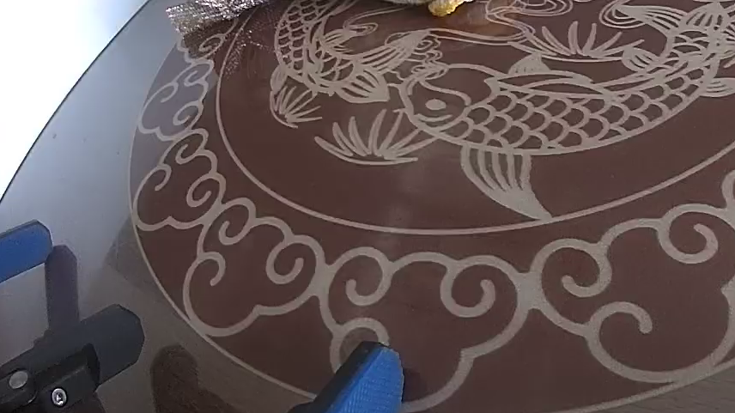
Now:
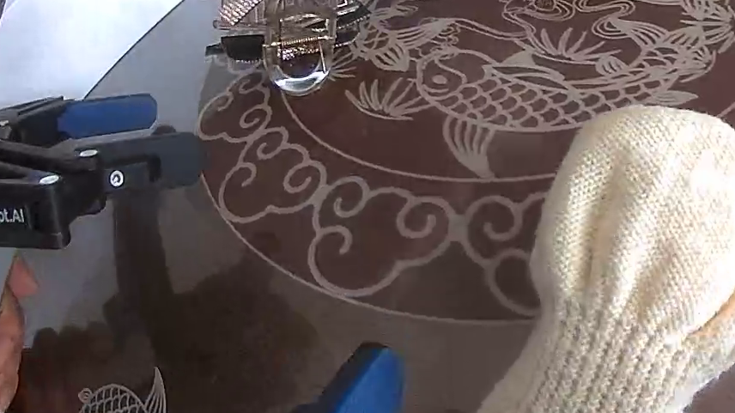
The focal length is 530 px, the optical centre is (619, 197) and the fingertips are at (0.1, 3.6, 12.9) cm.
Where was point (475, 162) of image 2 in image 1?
[519, 201]
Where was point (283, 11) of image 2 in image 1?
[212, 53]
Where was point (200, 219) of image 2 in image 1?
[164, 330]
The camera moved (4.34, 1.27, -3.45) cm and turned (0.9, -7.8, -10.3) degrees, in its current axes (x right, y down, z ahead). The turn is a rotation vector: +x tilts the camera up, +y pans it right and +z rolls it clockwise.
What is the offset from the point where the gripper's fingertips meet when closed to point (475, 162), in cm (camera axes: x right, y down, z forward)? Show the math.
In image 1: (519, 201)
Lens distortion: small
Without the rotation = (519, 201) rotated by (-0.9, 7.8, 10.3) degrees = (592, 198)
Parallax in x = 592 - 475 = 117 px
Pixels from centre = 592 - 619 = -27 px
Depth = (focal length · move right - pixels from centre · move ahead) / parallax = (530 · 4.34 - (-27) · (-3.45)) / 117 = (2300.2 - 93.15) / 117 = 2207.05 / 117 = 18.9 cm
Right of the camera ≈ -5.3 cm
Down from the camera ≈ -1.3 cm
From the fingertips = (right, down, depth) - fingertips = (-5.3, -1.3, 18.9) - (0.1, 3.6, 12.9) = (-5.4, -4.9, 6.0) cm
Would closing now pinch that exact spot? no
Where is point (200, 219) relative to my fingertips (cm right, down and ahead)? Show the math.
In image 1: (164, 330)
Lens distortion: large, but it has little effect on this depth
Without the rotation = (164, 330) rotated by (-0.9, 7.8, 10.3) degrees = (261, 256)
Parallax in x = 261 - 200 = 61 px
Pixels from centre = 261 - 619 = -358 px
Depth = (focal length · move right - pixels from centre · move ahead) / parallax = (530 · 4.34 - (-358) · (-3.45)) / 61 = (2300.2 - 1235.1) / 61 = 1065.1 / 61 = 17.5 cm
Right of the camera ≈ -18.0 cm
Down from the camera ≈ 1.0 cm
From the fingertips = (right, down, depth) - fingertips = (-18.0, 1.0, 17.5) - (0.1, 3.6, 12.9) = (-18.1, -2.6, 4.6) cm
Would closing now pinch that exact spot? no
